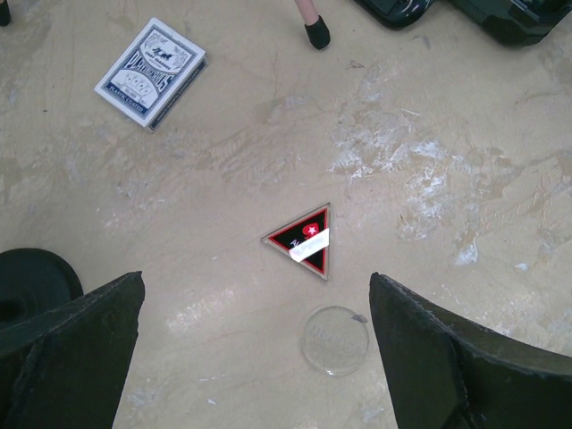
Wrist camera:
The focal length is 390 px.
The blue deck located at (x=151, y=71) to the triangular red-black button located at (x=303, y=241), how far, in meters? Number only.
0.212
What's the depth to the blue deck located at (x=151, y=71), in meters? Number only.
0.356
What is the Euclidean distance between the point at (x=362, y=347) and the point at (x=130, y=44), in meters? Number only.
0.365
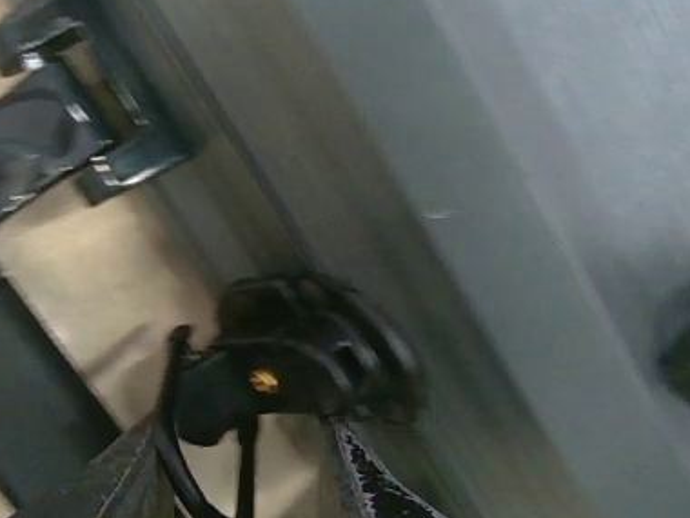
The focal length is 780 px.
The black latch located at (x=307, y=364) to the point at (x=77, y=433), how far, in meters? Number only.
0.047
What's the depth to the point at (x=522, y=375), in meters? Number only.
0.110
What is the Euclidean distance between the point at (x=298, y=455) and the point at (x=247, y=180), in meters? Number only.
0.085
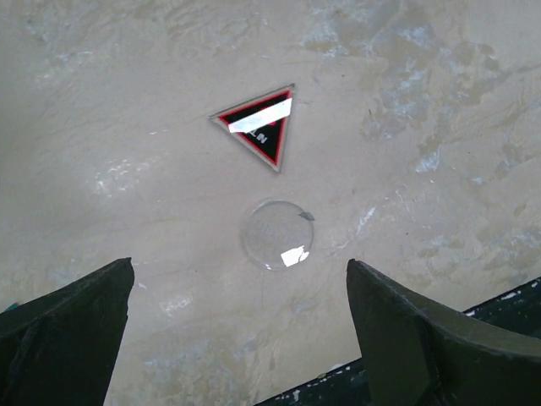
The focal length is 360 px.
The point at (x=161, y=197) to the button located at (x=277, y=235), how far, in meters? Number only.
0.099
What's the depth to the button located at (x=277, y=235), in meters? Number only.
0.300
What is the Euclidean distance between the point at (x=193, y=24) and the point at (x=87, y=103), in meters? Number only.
0.100
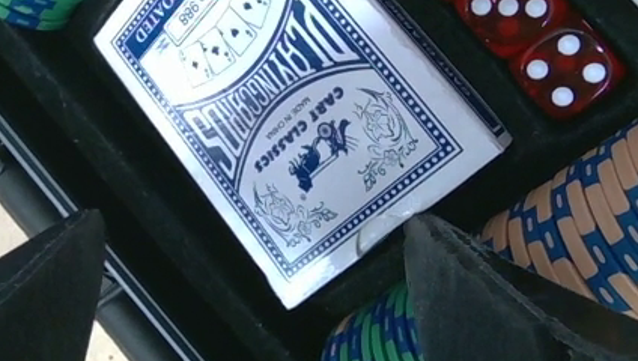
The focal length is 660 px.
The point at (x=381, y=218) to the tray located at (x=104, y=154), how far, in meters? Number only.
0.072
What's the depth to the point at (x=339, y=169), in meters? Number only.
0.155
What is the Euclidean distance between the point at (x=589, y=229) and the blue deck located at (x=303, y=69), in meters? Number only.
0.068
